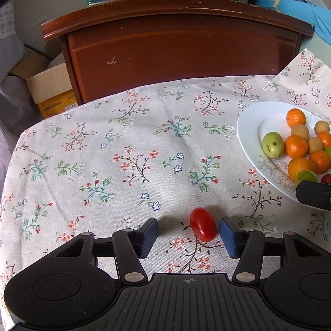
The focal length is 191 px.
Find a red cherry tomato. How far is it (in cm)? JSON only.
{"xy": [203, 224], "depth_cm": 15.6}
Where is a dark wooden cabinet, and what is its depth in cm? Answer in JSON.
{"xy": [180, 53], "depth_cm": 26.7}
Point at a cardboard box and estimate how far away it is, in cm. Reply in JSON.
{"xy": [50, 89], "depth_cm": 31.4}
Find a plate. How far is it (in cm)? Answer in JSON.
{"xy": [248, 127], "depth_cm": 24.3}
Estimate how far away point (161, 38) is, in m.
0.235
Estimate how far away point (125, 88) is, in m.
0.285
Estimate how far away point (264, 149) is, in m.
0.213
